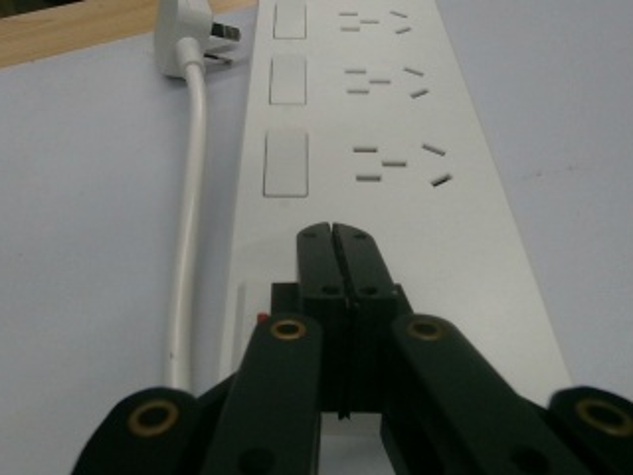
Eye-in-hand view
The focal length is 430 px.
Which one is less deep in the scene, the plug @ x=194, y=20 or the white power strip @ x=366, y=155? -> The white power strip
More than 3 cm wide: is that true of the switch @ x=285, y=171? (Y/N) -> N
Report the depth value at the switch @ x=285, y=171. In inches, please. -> Roughly 5.5 in
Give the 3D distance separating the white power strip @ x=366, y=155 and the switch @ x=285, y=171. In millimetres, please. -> Roughly 28 mm
